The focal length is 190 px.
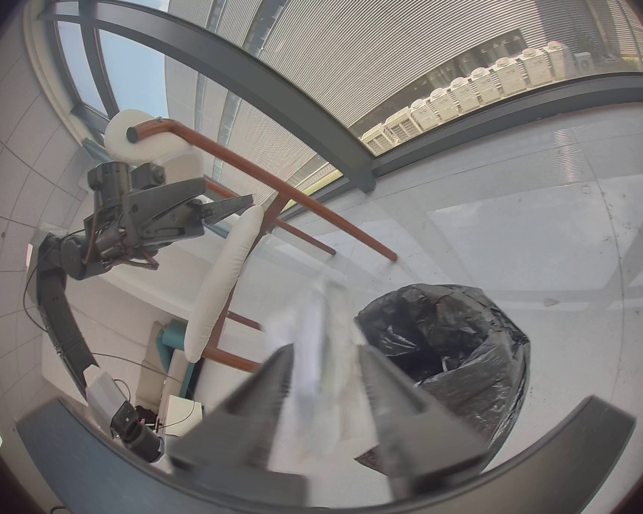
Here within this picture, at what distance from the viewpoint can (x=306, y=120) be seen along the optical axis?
655 mm

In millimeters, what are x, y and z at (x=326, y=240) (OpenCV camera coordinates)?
(25, -88, 1010)

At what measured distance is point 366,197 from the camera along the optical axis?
88.8 centimetres

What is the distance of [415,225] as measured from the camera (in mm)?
580

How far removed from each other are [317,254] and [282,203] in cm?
60.4

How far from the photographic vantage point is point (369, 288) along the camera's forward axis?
24.70 inches

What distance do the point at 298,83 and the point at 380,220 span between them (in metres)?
0.69

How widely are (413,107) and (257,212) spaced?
27.93 inches

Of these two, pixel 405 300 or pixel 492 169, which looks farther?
pixel 492 169

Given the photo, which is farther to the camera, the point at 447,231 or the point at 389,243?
the point at 389,243

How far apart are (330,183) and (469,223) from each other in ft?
2.97

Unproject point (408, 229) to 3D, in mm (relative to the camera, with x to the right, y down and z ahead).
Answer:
(287, -90, 599)

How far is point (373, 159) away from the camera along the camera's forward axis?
33.23 inches

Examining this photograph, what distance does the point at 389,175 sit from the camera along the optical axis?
81.5 centimetres

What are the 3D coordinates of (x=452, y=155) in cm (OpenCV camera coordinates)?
(47.0, -36.1, 55.3)

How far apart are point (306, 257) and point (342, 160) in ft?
1.87

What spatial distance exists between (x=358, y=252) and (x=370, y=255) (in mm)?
74

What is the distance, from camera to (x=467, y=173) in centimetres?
47.9

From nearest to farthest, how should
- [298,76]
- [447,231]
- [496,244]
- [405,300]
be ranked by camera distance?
[405,300] < [496,244] < [447,231] < [298,76]

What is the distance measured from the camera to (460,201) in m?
0.47

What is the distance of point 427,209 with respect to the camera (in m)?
0.57

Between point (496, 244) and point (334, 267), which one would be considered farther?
point (334, 267)

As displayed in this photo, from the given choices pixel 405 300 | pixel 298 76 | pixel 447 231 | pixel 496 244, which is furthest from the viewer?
pixel 298 76
